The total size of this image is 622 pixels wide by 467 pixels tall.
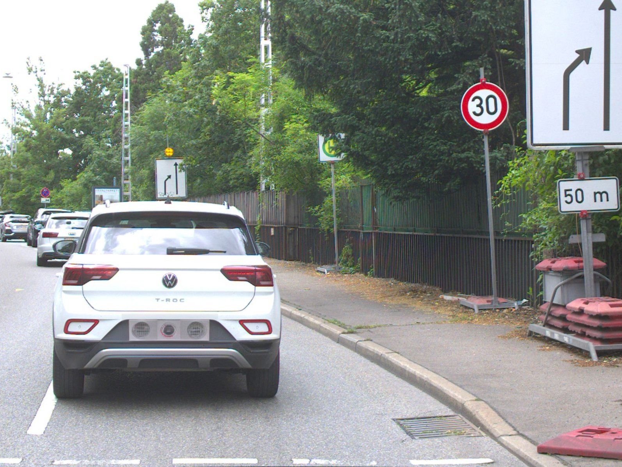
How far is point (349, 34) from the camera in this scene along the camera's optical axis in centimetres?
1813

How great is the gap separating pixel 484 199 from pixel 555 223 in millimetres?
3937

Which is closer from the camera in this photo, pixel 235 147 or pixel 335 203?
pixel 335 203

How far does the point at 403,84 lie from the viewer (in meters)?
19.4

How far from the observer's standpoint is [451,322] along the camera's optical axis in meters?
15.9

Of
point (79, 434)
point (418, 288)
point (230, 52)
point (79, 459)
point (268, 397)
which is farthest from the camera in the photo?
point (230, 52)

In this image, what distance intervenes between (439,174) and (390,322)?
15.1ft

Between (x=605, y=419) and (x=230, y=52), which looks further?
(x=230, y=52)

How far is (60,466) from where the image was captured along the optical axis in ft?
25.3

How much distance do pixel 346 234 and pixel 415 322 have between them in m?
11.4

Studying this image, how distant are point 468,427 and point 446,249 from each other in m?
12.4

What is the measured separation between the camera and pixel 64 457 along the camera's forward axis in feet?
26.5

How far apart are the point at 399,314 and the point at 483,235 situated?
2812 mm

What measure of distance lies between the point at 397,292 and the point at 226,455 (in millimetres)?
13443

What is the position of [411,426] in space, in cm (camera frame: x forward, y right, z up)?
(936, 70, -134)

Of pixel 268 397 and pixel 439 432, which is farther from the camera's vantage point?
pixel 268 397

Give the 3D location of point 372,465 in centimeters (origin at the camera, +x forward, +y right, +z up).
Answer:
(799, 37, -138)

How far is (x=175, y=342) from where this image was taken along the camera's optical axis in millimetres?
9431

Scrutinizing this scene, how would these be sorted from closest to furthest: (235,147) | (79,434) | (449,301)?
(79,434)
(449,301)
(235,147)

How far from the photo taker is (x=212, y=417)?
31.7ft

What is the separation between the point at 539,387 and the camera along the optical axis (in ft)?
33.7

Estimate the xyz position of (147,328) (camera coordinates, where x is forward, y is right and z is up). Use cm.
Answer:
(945, -116, -67)

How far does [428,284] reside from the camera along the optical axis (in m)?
22.6
